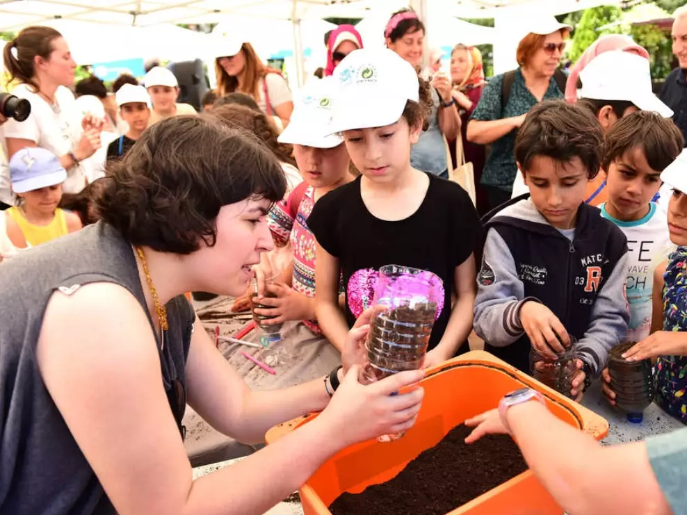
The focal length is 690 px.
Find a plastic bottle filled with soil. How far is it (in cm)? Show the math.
Location: (402, 320)
Edges: (384, 377), (417, 268)
Apparent size = sqrt((417 - 384)**2 + (377 - 268)**2) = 114 px
Real size ~ 16.4 cm
Distance = focal length * real size / apparent size = 690 * 16.4 / 114 = 99.3 cm
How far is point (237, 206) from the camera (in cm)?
96.8
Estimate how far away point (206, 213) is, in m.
0.94
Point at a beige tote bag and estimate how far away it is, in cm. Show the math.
Location: (461, 169)
Edges: (459, 132), (473, 206)
Apparent size = sqrt((473 - 459)**2 + (206 - 132)**2) = 75 px
Real size ~ 25.2 cm
Distance = focal length * real size / apparent size = 690 * 25.2 / 75 = 231.8 cm
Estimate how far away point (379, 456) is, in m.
1.17
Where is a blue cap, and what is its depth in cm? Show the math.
Location: (35, 170)
Edges: (9, 171), (65, 170)
Apparent size = sqrt((65 - 9)**2 + (171 - 170)**2) = 56 px
Real size ~ 18.9 cm
Distance = focal length * real size / apparent size = 690 * 18.9 / 56 = 232.9 cm
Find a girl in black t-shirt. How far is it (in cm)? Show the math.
Location: (390, 207)
Edges: (370, 51), (425, 364)
Apparent size = sqrt((425 - 370)**2 + (364 - 51)**2) = 318 px
Real size ~ 65.2 cm
Distance = focal length * real size / apparent size = 690 * 65.2 / 318 = 141.5 cm
